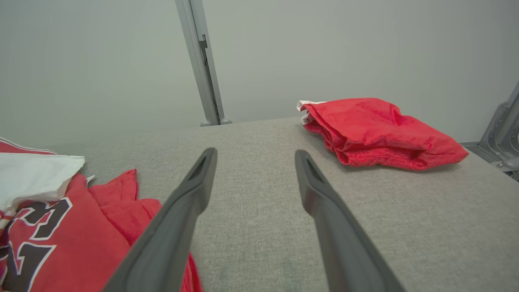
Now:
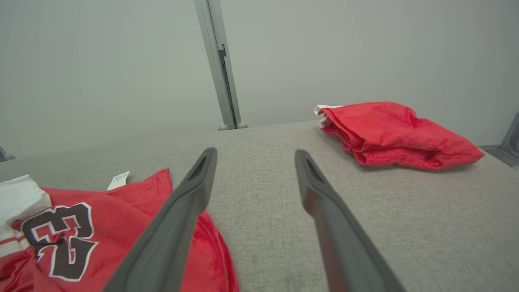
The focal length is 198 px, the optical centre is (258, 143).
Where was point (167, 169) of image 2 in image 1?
[134, 170]
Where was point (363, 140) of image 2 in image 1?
[345, 138]
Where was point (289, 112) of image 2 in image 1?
[274, 108]
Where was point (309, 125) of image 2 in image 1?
[291, 121]
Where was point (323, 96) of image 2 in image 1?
[306, 90]
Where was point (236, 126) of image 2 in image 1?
[219, 122]
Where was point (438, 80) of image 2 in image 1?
[422, 77]
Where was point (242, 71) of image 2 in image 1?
[224, 64]
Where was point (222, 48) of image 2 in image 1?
[203, 38]
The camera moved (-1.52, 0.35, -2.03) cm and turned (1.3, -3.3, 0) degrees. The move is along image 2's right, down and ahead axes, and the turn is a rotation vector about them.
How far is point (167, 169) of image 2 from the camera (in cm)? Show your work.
In image 1: (134, 170)
Lens distortion: small
Without the rotation = (134, 170) rotated by (-1.3, 3.3, 0) degrees = (149, 174)
Disparity in x = 149 − 167 = -18 px
Pixels from centre = 149 − 258 = -109 px
Depth = (focal length × move right − pixels from centre × move ahead) / disparity = (198 × (-1.52) − (-109) × (-2.03)) / (-18) = (-300.96 − 221.27) / (-18) = -522.23 / (-18) = 29.0 cm
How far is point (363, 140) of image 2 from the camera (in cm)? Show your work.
In image 1: (345, 138)
Lens distortion: small
Without the rotation = (345, 138) rotated by (-1.3, 3.3, 0) degrees = (359, 142)
Disparity in x = 359 − 363 = -4 px, too small to triangulate
Depth by eye ≈ 23.7 cm
